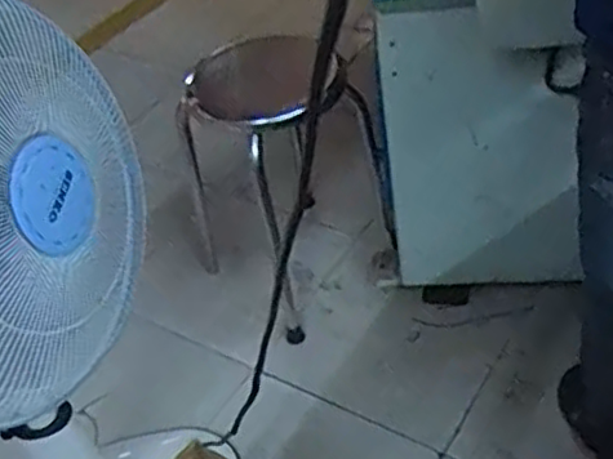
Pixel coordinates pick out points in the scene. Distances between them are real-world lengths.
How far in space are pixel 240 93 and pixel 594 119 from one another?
0.826 meters

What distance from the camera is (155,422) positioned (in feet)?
5.172

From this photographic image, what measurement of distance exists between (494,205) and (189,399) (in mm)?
707

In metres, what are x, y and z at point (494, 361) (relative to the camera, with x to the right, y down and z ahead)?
(0.358, 0.251, 1.518)

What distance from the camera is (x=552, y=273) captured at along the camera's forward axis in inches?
62.23

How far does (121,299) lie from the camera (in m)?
0.951

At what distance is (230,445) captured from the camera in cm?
135.4

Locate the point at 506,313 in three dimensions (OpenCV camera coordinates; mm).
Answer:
(392, 166, 1566)

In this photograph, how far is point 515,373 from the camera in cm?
149.2

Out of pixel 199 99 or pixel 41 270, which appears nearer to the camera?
pixel 41 270

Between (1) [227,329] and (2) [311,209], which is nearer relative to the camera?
(1) [227,329]

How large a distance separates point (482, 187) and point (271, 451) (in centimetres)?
59.1

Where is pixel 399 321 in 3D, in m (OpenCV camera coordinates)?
(0.185, 0.183, 1.597)

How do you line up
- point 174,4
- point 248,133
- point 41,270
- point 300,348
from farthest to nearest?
point 174,4 → point 300,348 → point 248,133 → point 41,270

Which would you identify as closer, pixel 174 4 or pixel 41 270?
pixel 41 270

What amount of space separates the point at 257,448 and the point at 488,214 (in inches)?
22.67

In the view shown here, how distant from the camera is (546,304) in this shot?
5.065ft

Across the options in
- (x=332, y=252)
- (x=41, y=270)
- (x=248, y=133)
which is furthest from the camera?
(x=332, y=252)

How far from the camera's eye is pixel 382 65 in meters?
1.203

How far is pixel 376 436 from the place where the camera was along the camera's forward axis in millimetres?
1446

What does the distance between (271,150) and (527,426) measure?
74.6 cm

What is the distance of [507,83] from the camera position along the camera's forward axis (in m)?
1.179

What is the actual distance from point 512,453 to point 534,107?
59.1cm
